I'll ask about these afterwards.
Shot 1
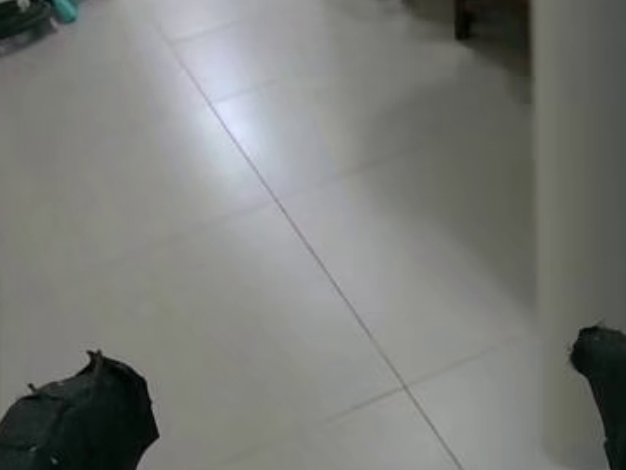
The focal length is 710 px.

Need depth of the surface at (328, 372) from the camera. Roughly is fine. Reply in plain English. The camera is 1004 mm from the surface at (328, 372).
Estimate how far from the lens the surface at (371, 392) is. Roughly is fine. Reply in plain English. The depth is 956 mm.
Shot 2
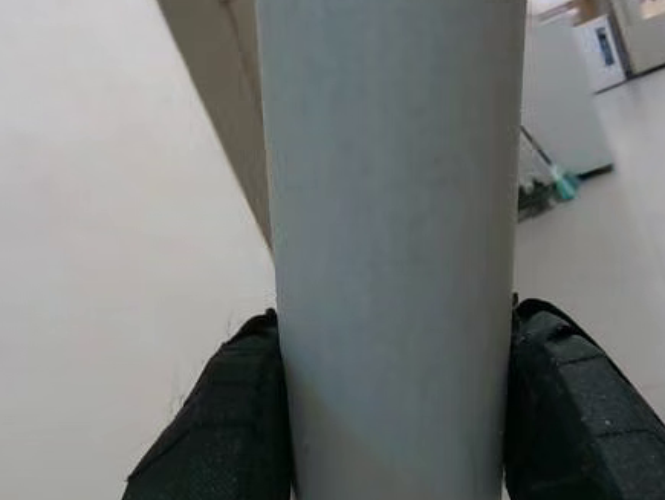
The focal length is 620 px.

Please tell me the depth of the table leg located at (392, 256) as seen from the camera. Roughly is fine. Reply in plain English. Its depth is about 72 mm.
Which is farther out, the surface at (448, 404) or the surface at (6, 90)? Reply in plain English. Looks like the surface at (6, 90).
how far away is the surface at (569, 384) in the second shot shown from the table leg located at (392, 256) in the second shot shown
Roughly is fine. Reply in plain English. Around 26 mm, point to point.
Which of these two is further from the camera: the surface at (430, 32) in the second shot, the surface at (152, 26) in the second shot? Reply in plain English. The surface at (152, 26) in the second shot is the farther one.
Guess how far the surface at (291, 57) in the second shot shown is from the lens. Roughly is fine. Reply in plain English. 71 mm or so.
